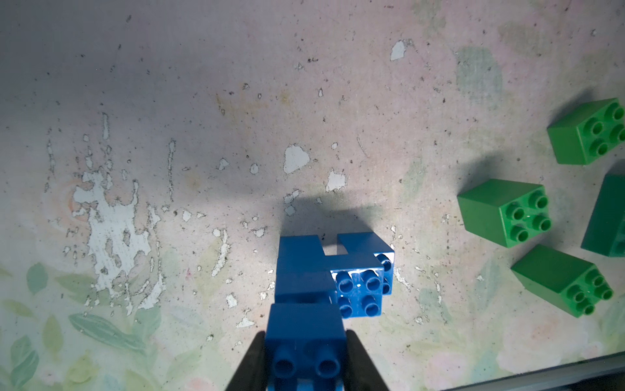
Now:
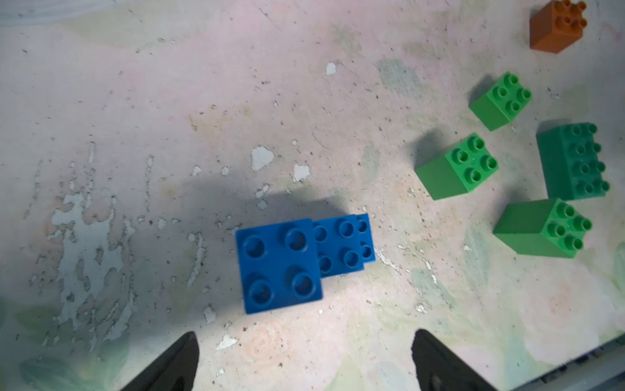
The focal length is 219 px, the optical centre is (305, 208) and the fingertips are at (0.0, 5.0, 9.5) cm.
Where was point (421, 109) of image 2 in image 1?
[490, 124]
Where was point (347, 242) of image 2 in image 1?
[373, 292]
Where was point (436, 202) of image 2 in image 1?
[467, 232]
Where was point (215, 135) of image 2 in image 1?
[245, 124]
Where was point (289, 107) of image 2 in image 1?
[336, 100]
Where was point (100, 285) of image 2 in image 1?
[131, 264]
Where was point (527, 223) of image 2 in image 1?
[550, 277]
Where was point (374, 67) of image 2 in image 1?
[452, 56]
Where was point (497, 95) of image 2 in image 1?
[589, 130]
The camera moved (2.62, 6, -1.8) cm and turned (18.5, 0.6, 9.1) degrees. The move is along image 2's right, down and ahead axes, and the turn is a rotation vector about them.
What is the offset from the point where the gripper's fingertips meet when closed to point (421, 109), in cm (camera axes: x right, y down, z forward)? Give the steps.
Same point in image 1: (490, 124)
Lens distortion: small
Without the rotation = (490, 124) rotated by (-18.5, -0.6, -9.1) degrees = (462, 174)
Disparity in y = 174 - 109 = 65 px
Pixels from centre = 174 - 208 = -34 px
Depth = (focal length * move down - pixels from centre * move ahead) / disparity = (219 * 6 - (-34) * (-1.8)) / 65 = (1314 - 61.2) / 65 = 1252.8 / 65 = 19.3 cm
Right of the camera ~ 10.3 cm
Down from the camera ~ -8.1 cm
Offset = (right, down, depth) - fingertips = (10.3, -8.1, 19.3) - (0.0, 5.0, 9.5) = (10.3, -13.1, 9.8) cm
Would the fingertips close on that exact spot? no
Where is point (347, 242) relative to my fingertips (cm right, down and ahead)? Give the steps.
Same point in image 1: (373, 292)
Lens distortion: small
Without the rotation = (373, 292) rotated by (-18.5, -0.6, -9.1) degrees = (405, 372)
Disparity in y = 372 - 242 = 130 px
Pixels from centre = 372 - 208 = 164 px
Depth = (focal length * move down - pixels from centre * move ahead) / disparity = (219 * 6 - 164 * (-1.8)) / 130 = (1314 - (-295.2)) / 130 = 1609.2 / 130 = 12.4 cm
Right of the camera = (x - centre x) * depth / focal length = (347 - 305) * 12.4 / 219 = 2.4 cm
Down from the camera = (y - centre y) * depth / focal length = (242 - 208) * 12.4 / 219 = 1.9 cm
Offset = (right, down, depth) - fingertips = (2.4, 1.9, 12.4) - (0.0, 5.0, 9.5) = (2.4, -3.1, 2.9) cm
Would the fingertips close on that exact spot? no
